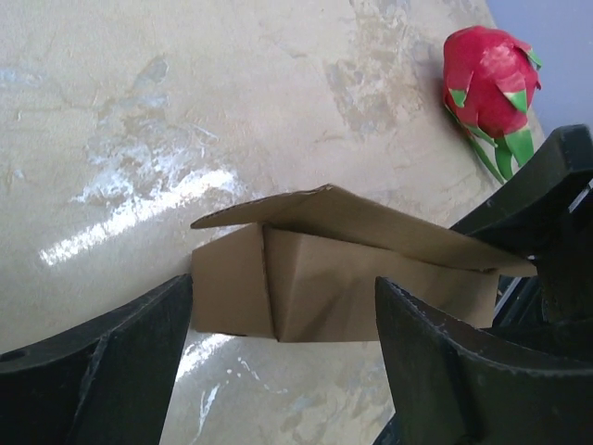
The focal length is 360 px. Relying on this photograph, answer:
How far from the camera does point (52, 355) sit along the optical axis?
0.071 m

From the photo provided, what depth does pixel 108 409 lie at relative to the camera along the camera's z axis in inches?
3.26

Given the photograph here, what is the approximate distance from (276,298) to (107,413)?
0.263 feet

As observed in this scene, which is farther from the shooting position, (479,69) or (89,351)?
(479,69)

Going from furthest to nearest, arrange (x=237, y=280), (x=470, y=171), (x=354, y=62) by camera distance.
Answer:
(x=470, y=171) → (x=354, y=62) → (x=237, y=280)

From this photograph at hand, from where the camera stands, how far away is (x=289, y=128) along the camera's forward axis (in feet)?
0.990

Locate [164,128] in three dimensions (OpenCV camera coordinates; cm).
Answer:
(-9.4, -6.6, 24.5)

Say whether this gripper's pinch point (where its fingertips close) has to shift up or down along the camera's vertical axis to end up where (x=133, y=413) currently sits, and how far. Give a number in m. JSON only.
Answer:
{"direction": "down", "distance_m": 0.026}

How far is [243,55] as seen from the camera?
290 mm

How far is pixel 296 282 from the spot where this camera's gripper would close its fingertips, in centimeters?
0.6

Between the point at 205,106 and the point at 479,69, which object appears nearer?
the point at 205,106

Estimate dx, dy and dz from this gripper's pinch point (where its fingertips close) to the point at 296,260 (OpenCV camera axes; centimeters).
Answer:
(0.6, -1.0, 0.2)

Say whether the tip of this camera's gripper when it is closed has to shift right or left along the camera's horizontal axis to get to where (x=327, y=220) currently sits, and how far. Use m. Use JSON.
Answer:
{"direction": "right", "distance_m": 0.018}

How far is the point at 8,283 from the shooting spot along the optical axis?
0.610 ft

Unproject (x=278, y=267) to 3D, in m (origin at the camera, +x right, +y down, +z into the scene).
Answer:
(-0.010, 0.018, 0.156)

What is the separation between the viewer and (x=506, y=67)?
358 millimetres

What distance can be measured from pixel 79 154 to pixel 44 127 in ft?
0.074

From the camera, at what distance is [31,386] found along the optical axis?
5.9 cm

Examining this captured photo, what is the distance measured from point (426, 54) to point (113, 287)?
1.375ft

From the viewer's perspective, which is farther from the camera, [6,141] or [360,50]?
[360,50]

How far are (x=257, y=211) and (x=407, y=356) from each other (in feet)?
0.254

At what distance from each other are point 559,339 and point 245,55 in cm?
27.9

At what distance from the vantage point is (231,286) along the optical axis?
0.186m

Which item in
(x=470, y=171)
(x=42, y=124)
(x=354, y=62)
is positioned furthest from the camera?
(x=470, y=171)

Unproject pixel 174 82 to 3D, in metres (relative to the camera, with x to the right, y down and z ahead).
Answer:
(-0.091, -0.101, 0.255)

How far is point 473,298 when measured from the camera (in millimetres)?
226

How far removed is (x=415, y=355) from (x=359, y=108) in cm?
29.5
